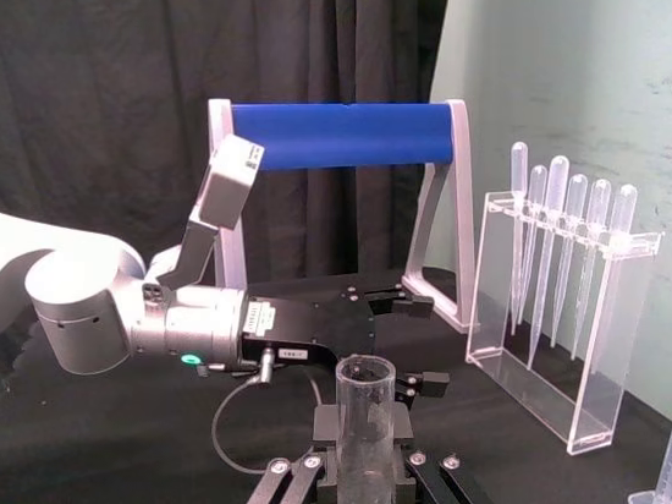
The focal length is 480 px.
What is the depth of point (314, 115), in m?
0.511
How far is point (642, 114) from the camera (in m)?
0.730
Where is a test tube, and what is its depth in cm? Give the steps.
Location: (361, 422)
Edges: (340, 436), (392, 436)
Span in the image = 392 - 340 = 52 px
Actual span: about 1.6 cm
Distance = focal length * actual span / span in the image = 480 * 1.6 / 52 = 14.8 cm
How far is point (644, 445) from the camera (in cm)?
40.8
